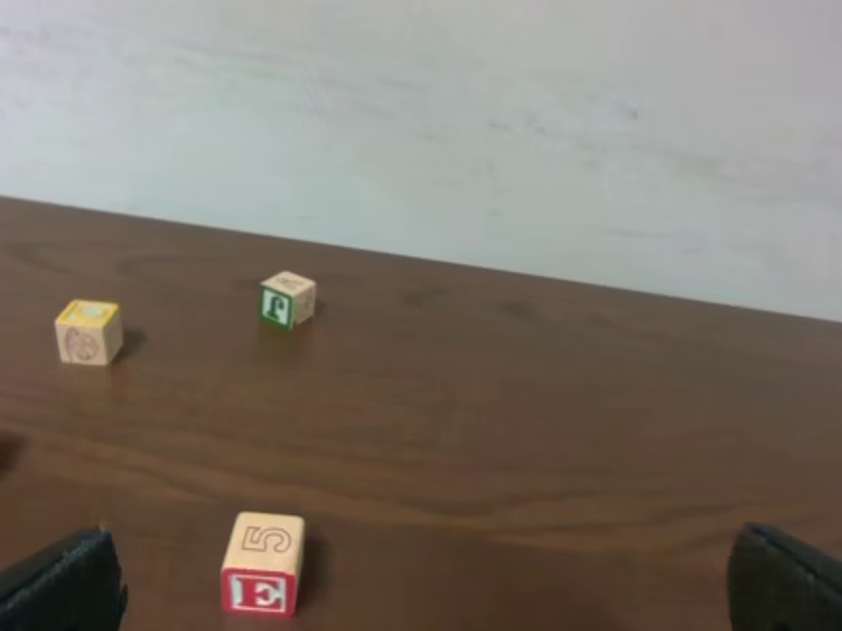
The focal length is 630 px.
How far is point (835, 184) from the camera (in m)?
0.58
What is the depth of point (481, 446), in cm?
38.8
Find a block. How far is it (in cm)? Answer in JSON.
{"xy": [259, 577], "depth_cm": 25.5}
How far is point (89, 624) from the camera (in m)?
0.09
